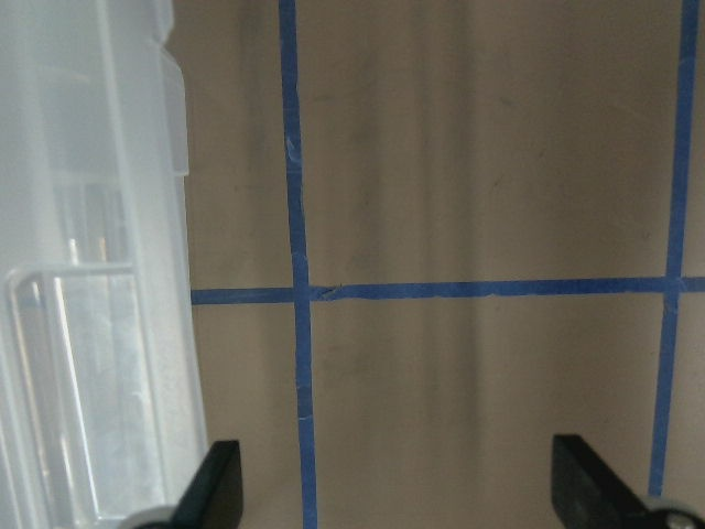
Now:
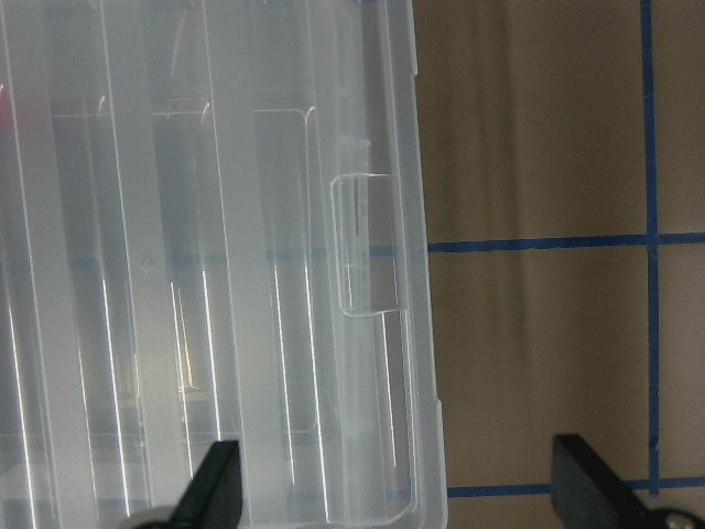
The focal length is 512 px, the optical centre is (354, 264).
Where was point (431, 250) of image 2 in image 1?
[340, 296]
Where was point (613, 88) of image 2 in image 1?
[631, 49]
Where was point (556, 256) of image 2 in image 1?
[528, 307]
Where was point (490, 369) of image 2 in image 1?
[426, 463]
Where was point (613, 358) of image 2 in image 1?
[601, 451]
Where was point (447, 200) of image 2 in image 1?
[367, 221]
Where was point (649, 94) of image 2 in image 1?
[688, 59]
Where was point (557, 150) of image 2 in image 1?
[538, 147]
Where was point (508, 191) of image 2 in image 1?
[459, 209]
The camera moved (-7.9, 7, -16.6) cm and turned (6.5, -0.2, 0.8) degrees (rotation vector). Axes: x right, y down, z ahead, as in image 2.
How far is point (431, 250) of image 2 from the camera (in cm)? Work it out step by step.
Same point in image 1: (340, 296)
Lens distortion: small
Corrected for the turn = (340, 296) rotated by (-6.5, 0.2, -0.8) degrees = (342, 355)
Disparity in y = 355 - 250 = 105 px
Pixels from centre = 355 - 264 = 91 px
Depth = (focal length * move down - pixels from centre * move ahead) / disparity = (512 * 7 - 91 * (-16.6)) / 105 = (3584 - (-1510.6)) / 105 = 5094.6 / 105 = 48.5 cm
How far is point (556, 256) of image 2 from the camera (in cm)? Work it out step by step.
Same point in image 1: (528, 307)
Lens distortion: small
Corrected for the turn = (528, 307) rotated by (-6.5, 0.2, -0.8) degrees = (534, 364)
Disparity in y = 364 - 256 = 108 px
Pixels from centre = 364 - 264 = 100 px
Depth = (focal length * move down - pixels from centre * move ahead) / disparity = (512 * 7 - 100 * (-16.6)) / 108 = (3584 - (-1660)) / 108 = 5244 / 108 = 48.6 cm
